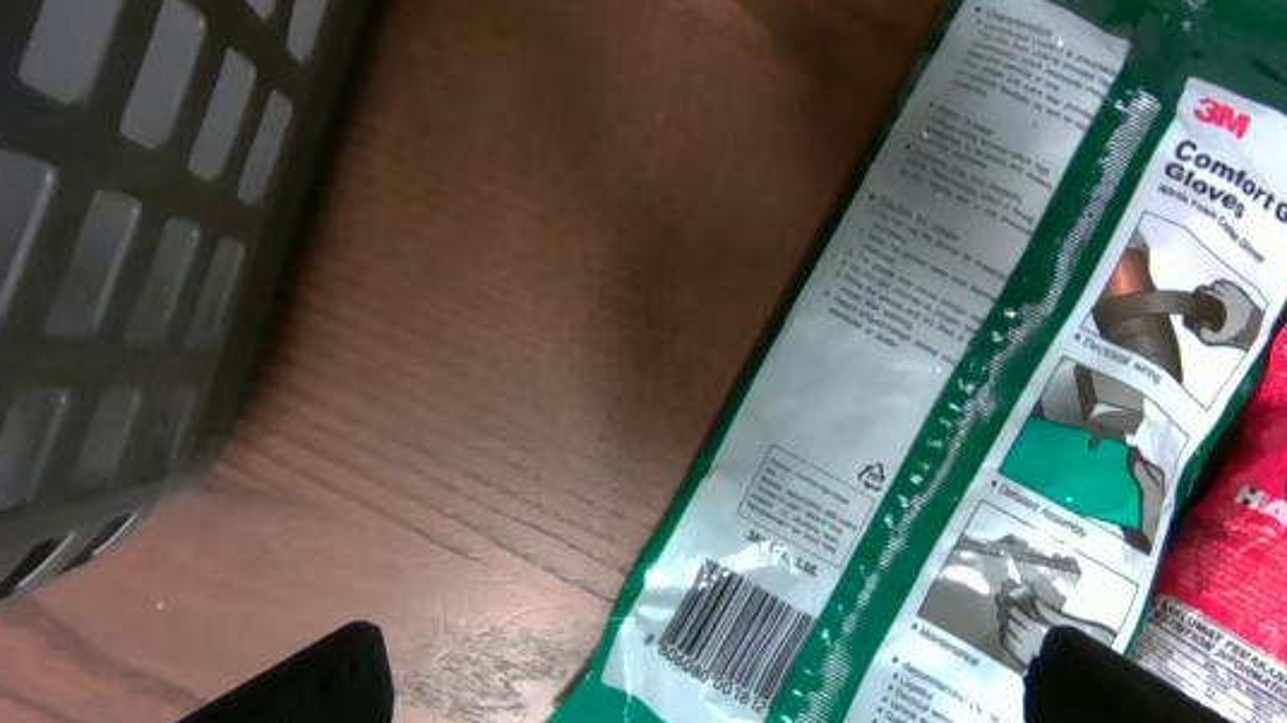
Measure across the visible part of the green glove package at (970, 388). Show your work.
True size ≈ 12.7 cm
Endpoints: (794, 293), (1179, 501)
Size in pixels = √((1179 - 794)² + (501 - 293)²) = 438 px
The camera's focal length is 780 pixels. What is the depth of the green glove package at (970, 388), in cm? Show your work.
Distance from the camera = focal length × true size / size in pixels = 780 × 12.7 / 438 = 22.6 cm
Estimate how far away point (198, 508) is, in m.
0.233
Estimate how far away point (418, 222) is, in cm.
23.8
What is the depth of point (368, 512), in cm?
23.5
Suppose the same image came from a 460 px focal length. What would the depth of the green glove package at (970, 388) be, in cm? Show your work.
Distance from the camera = focal length × true size / size in pixels = 460 × 12.7 / 438 = 13.3 cm
